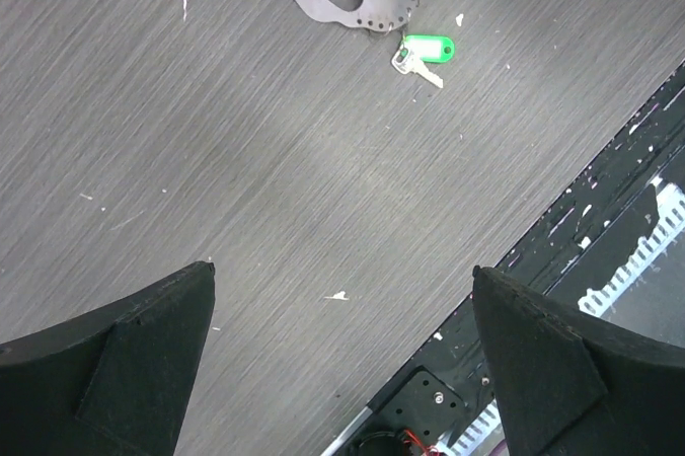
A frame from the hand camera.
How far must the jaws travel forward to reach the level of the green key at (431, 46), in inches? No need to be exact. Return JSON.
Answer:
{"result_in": 11}
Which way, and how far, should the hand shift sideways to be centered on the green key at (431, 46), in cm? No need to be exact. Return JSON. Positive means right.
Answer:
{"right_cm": 8}
